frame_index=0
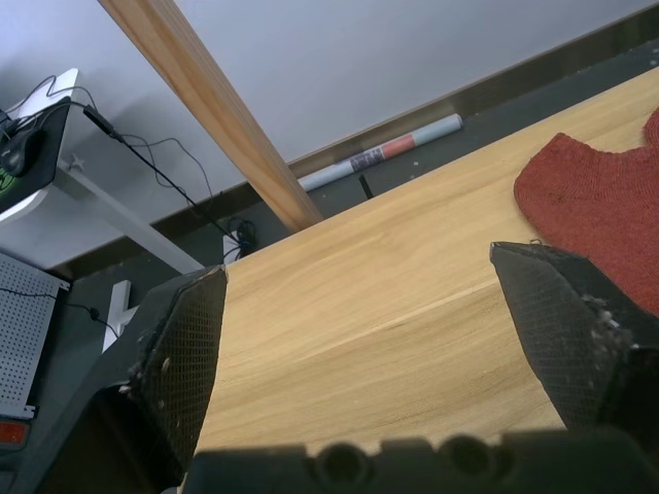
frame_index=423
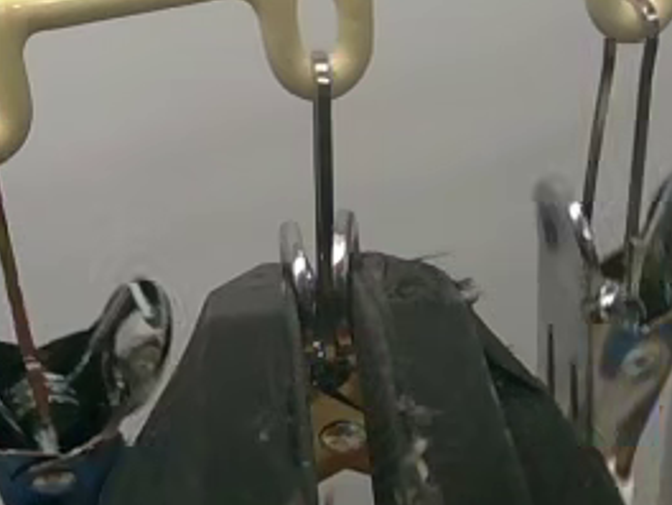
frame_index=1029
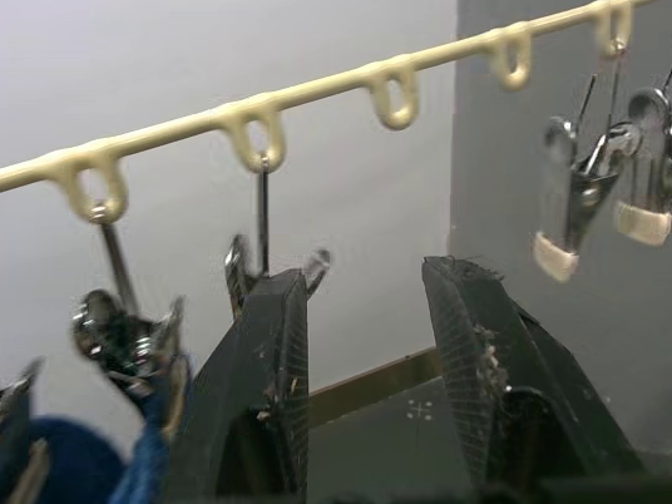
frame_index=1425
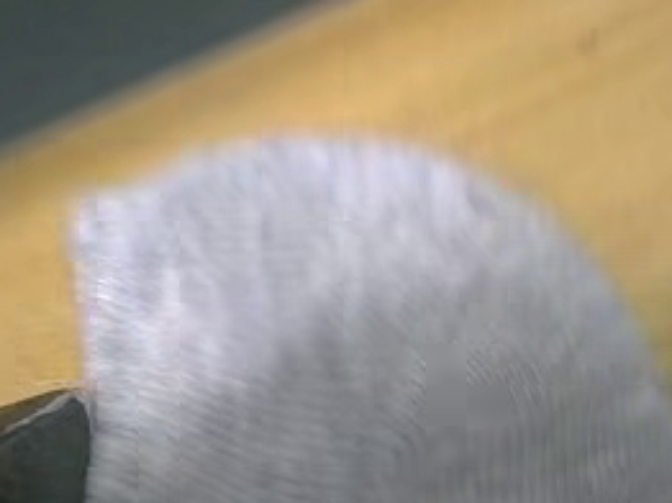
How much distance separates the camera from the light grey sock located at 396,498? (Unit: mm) The light grey sock located at 396,498 sits about 94 millimetres away.
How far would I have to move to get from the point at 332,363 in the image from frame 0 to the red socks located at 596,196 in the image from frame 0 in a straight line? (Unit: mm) approx 196 millimetres
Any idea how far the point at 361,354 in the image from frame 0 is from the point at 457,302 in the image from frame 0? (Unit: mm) 68 millimetres
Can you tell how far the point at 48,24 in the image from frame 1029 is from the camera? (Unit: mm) It's about 625 millimetres away.
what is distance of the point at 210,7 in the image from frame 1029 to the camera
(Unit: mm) The camera is 697 millimetres from the point at 210,7 in the image from frame 1029.
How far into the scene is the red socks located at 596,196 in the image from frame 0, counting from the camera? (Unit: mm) I'd estimate 248 millimetres.
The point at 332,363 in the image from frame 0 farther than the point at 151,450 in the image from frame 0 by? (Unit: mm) 190 millimetres more distance.
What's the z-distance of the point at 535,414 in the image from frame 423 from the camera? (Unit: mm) Roughly 77 millimetres from the viewpoint.
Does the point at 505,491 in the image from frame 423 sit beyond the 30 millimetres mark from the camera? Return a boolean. True
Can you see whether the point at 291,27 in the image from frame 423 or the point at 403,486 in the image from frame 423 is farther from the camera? The point at 291,27 in the image from frame 423 is further away.
